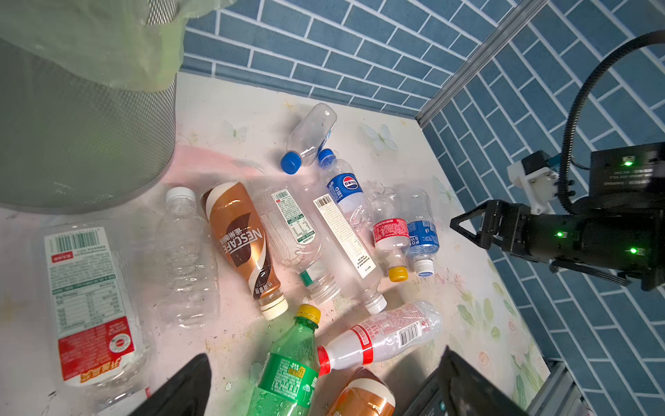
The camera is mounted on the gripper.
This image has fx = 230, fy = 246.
Estimate the distance from the camera to the blue label at column 343, row 185. In centimeters, please. ~39.2 centimeters.
Is the target, the blue label at column 343, row 185, left or right of where the fingers are? Right.
What's the z-distance of the green bottle at column 289, row 374 from the camera in centimeters? ~23.3 centimeters.
Relative to the claw's center line in the wrist camera, how far up or down is the green bottle at column 289, row 374 in centimeters? Down by 14.0 centimeters.
Q: lateral offset of the green bottle at column 289, row 374 from the end effector's fingertips. In centimeters, please. Left by 3.2 centimeters.
What direction, left or right, puts the gripper in line with the brown bottle at column 239, row 230? Left.
